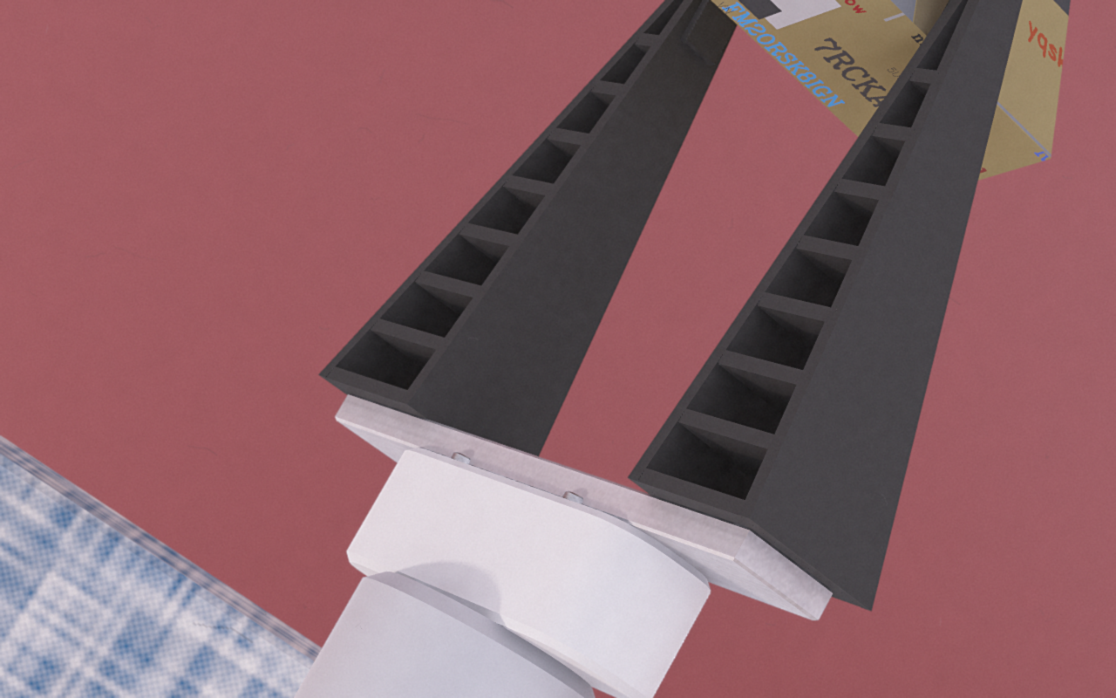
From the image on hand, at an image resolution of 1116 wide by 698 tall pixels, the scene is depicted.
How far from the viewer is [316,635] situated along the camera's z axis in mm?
1354

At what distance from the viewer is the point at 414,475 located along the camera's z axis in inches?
20.02

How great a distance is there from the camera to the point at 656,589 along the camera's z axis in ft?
1.534

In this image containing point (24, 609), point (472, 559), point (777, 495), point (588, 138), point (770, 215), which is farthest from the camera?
point (770, 215)

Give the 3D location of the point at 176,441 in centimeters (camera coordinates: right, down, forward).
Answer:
(-18.4, 4.5, 135.2)

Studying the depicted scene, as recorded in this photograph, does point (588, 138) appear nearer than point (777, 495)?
No

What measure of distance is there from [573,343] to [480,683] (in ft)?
0.296

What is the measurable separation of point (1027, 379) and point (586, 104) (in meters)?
0.839

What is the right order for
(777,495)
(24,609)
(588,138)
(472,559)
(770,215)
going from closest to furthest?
(777,495) < (472,559) < (588,138) < (24,609) < (770,215)

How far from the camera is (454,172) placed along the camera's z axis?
1351 mm

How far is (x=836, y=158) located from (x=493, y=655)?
0.903 metres

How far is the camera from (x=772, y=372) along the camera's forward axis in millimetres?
458

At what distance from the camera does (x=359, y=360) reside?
1.778 feet

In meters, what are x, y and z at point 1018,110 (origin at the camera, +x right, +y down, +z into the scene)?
(0.084, -0.043, 0.509)

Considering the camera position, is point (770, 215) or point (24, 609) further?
point (770, 215)

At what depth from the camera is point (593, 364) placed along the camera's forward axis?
1.352 m

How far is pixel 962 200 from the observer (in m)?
0.480

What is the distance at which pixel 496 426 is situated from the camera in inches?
20.87

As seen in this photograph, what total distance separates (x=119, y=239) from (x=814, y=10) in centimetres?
89.8

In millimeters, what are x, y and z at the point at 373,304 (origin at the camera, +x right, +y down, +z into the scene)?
(-89, -22, 1351)

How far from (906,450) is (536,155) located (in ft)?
0.370

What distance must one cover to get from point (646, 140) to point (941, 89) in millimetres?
79
